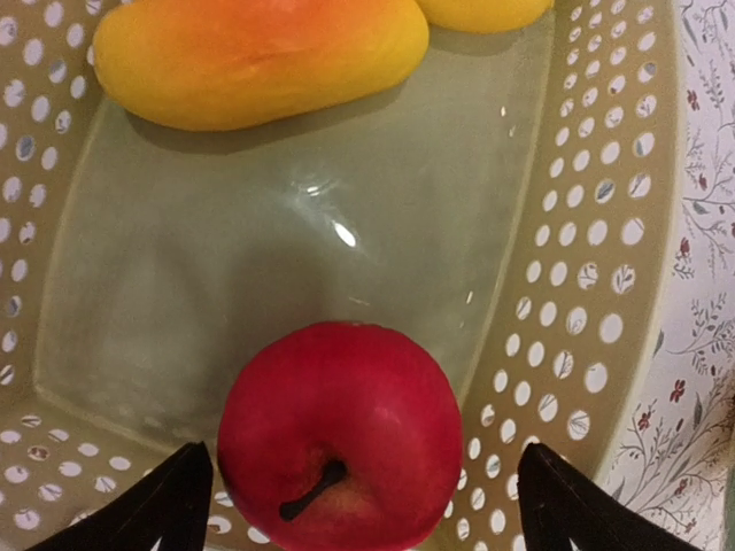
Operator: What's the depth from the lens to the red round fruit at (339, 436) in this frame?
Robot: 8.8cm
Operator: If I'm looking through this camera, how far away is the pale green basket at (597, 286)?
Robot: 10.7cm
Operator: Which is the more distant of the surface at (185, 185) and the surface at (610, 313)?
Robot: the surface at (185, 185)
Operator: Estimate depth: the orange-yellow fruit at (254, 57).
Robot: 10.1cm
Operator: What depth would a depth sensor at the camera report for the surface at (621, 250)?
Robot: 10.0cm
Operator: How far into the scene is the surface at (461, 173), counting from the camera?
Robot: 15.7cm
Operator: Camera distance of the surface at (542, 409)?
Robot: 11.3cm
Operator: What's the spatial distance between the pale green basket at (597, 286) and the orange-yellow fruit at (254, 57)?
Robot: 12.5cm
